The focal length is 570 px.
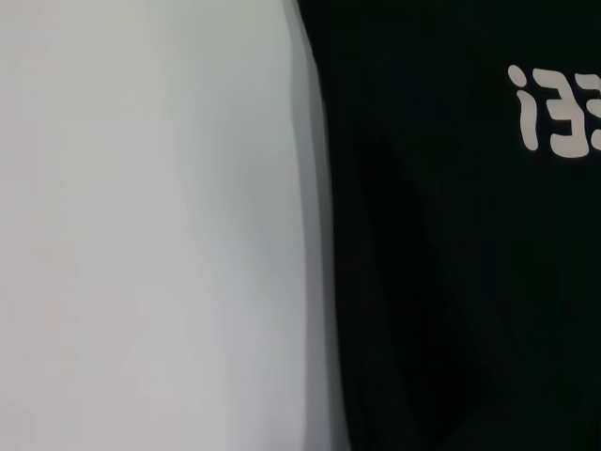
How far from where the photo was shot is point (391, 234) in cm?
22.3

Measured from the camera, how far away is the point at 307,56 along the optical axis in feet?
0.806

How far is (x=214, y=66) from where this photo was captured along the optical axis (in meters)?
0.219

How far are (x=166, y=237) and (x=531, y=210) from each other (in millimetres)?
188

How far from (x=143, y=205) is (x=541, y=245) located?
0.642 ft

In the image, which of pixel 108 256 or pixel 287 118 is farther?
pixel 287 118

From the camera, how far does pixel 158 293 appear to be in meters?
0.183

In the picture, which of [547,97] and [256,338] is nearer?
[256,338]

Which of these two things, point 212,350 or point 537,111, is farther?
point 537,111

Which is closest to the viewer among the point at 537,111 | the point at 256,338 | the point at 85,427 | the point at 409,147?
the point at 85,427

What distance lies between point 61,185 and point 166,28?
7.5 cm

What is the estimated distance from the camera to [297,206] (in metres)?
0.221

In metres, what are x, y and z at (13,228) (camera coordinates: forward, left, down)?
(0.167, 0.081, 0.000)

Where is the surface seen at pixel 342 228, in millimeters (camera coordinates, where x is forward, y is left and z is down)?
(224, -19, 0)

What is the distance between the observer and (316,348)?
0.680ft

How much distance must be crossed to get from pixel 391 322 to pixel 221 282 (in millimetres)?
66

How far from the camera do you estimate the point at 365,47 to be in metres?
0.255

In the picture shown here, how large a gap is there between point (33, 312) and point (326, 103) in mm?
140

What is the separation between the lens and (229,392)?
0.186 m

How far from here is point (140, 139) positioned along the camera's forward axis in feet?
0.641

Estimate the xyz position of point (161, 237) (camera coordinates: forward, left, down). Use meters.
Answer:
(0.189, 0.044, 0.003)

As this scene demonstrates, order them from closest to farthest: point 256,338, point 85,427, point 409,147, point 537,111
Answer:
point 85,427 < point 256,338 < point 409,147 < point 537,111

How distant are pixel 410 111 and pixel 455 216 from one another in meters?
0.051
